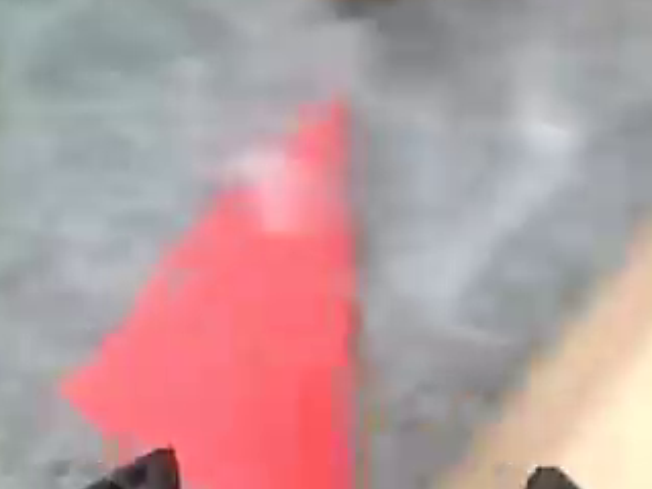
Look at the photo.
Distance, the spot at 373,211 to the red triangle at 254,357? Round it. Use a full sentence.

The spot at 373,211 and the red triangle at 254,357 sit about 3 cm from each other.

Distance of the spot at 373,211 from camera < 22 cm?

Yes

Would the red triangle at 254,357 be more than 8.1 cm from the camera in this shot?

Yes

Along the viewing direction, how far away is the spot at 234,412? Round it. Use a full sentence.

In this image, the depth of the spot at 234,412 is roughly 17 cm.

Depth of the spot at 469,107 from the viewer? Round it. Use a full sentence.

The picture puts the spot at 469,107 at a depth of 16 cm.

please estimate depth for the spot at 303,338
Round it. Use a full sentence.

The spot at 303,338 has a depth from the camera of 16 cm.

